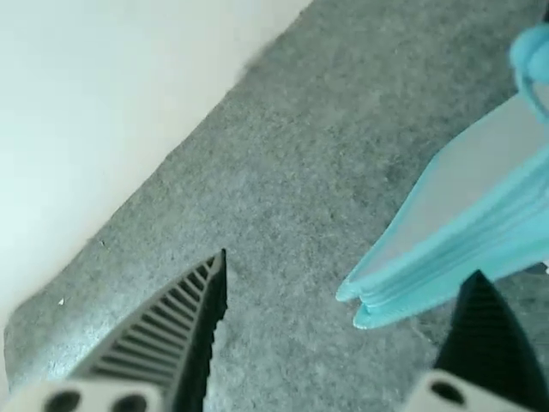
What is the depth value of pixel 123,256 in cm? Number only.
49.9

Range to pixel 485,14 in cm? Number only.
33.1

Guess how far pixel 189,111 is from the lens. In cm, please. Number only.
47.2

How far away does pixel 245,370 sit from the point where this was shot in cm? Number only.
35.6

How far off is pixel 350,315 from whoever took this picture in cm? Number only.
31.8

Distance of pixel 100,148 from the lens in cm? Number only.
46.1

